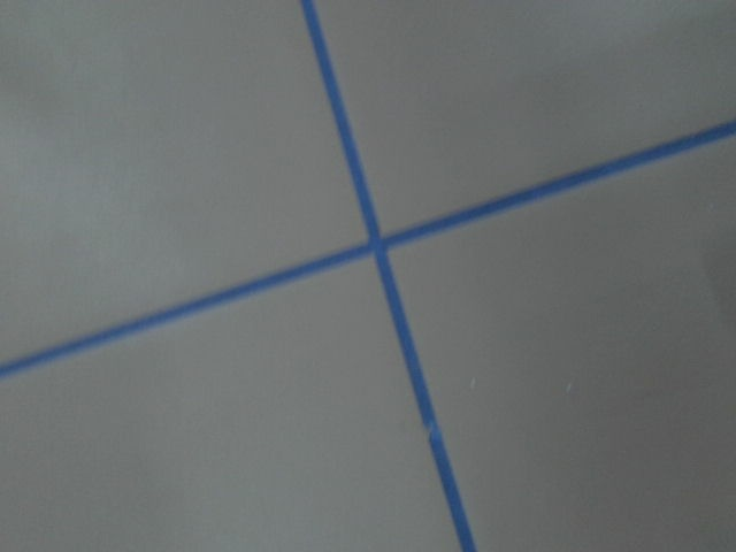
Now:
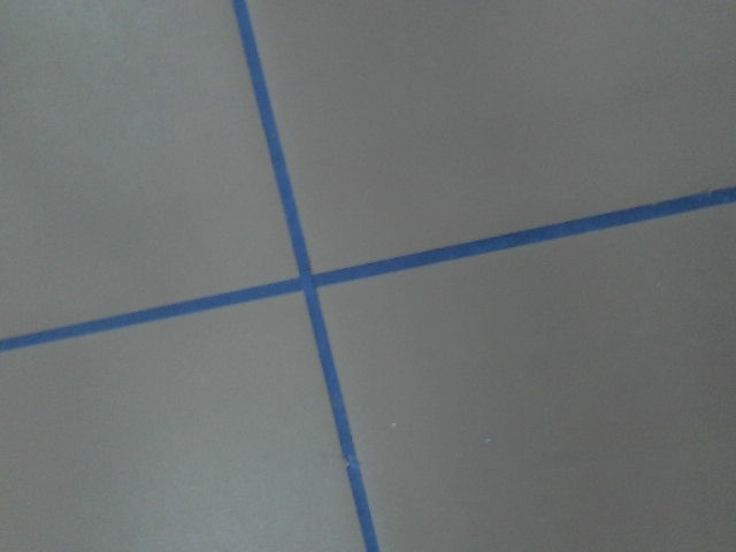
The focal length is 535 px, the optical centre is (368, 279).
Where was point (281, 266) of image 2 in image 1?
[348, 233]
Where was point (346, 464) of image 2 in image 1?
[428, 432]
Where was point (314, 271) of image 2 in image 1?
[383, 234]
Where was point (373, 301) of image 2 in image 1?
[442, 258]
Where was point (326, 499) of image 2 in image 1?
[408, 474]
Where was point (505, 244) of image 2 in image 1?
[567, 190]
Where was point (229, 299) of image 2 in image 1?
[297, 271]
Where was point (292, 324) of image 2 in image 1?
[363, 290]
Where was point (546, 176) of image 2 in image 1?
[598, 125]
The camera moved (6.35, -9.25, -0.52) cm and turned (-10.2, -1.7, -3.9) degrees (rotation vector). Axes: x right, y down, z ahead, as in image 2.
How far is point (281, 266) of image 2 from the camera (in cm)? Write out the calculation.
Match in image 1: (348, 233)
Lens distortion: small
Corrected for the turn = (348, 233) rotated by (10.2, 1.7, 3.9) degrees = (370, 134)
Parallax in y = 134 - 266 = -132 px
Pixels from centre = 134 - 279 = -145 px
Depth = (focal length * move down - pixels from centre * move ahead) / parallax = (535 * (-9.25) - (-145) * (-0.52)) / (-132) = (-4948.75 - 75.4) / (-132) = -5024.15 / (-132) = 38.1 cm
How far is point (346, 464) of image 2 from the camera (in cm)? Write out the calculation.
Match in image 1: (428, 432)
Lens distortion: small
Corrected for the turn = (428, 432) rotated by (10.2, 1.7, 3.9) degrees = (435, 337)
Parallax in y = 337 - 464 = -127 px
Pixels from centre = 337 - 279 = 58 px
Depth = (focal length * move down - pixels from centre * move ahead) / parallax = (535 * (-9.25) - 58 * (-0.52)) / (-127) = (-4948.75 - (-30.16)) / (-127) = -4918.59 / (-127) = 38.7 cm
